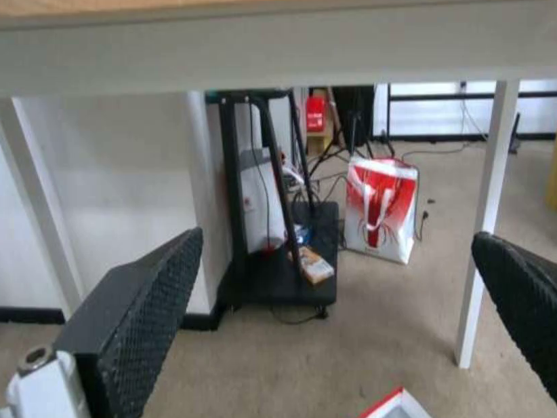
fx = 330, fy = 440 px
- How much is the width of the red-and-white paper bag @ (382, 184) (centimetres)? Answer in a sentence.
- Side to side, the width of the red-and-white paper bag @ (382, 184) is about 28.1 cm.
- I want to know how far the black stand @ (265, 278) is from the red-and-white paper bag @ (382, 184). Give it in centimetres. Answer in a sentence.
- The distance of the black stand @ (265, 278) from the red-and-white paper bag @ (382, 184) is about 53.4 cm.
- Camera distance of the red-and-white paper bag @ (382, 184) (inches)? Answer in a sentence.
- In camera coordinates, the red-and-white paper bag @ (382, 184) has a depth of 51.3 in.
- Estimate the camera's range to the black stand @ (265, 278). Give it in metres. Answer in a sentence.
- From the lens, the black stand @ (265, 278) is about 1.169 m away.
